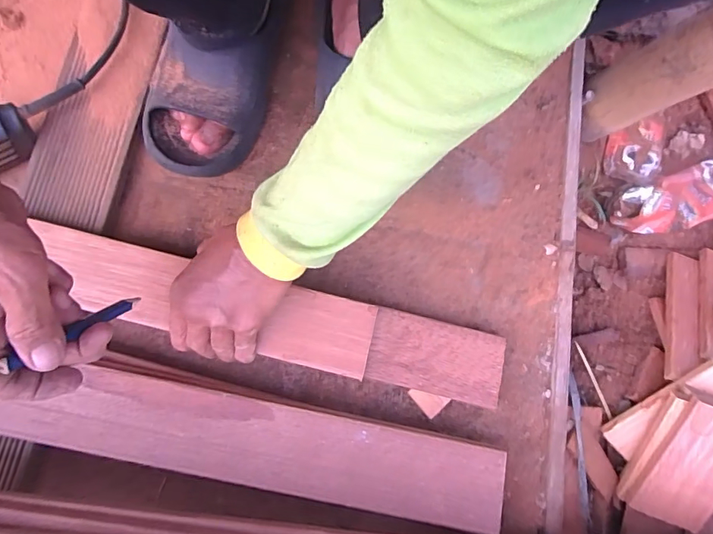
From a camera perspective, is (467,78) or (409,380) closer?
(467,78)

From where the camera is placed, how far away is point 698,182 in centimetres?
55.0

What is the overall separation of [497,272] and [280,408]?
0.245 meters

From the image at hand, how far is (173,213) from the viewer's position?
17.98 inches

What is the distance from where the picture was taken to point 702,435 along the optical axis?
41.5 centimetres

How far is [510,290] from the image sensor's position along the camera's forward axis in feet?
1.489

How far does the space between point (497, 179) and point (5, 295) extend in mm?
422

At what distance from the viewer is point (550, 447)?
43.1 centimetres

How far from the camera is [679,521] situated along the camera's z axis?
0.447m

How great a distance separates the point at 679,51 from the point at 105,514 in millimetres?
580

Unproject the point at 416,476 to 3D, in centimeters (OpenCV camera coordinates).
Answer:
(4.9, 17.1, 38.9)

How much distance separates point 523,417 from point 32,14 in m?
0.673

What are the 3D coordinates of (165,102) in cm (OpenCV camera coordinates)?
(-18.4, -15.9, 42.1)

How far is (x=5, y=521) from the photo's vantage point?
318 millimetres

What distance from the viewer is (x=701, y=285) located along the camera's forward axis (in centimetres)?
49.5

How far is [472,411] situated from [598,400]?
15.2 cm

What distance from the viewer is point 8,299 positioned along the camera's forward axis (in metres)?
0.233

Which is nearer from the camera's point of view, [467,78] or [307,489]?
[467,78]

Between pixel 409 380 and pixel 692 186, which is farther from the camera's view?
pixel 692 186

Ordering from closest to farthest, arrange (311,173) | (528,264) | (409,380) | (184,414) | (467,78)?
(467,78) < (311,173) < (184,414) < (409,380) < (528,264)

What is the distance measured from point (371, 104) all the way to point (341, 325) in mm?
236

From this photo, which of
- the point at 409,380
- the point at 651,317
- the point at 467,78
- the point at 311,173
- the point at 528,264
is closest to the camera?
the point at 467,78

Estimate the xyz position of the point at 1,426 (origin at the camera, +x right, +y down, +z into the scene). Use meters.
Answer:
(-0.283, 0.126, 0.366)
